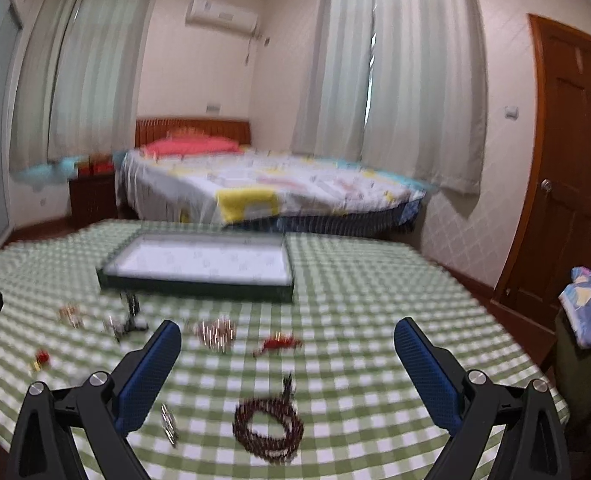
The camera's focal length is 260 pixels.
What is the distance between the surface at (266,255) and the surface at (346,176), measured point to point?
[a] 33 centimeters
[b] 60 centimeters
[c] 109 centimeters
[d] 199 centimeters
c
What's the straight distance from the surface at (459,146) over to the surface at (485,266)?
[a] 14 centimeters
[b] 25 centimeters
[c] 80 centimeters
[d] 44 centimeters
c
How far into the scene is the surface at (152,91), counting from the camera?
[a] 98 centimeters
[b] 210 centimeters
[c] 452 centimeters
b
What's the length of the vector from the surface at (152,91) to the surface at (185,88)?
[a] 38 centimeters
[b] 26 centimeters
a
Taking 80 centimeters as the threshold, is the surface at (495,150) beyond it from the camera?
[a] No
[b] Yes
b
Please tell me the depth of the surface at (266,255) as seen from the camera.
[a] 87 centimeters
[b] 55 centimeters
b
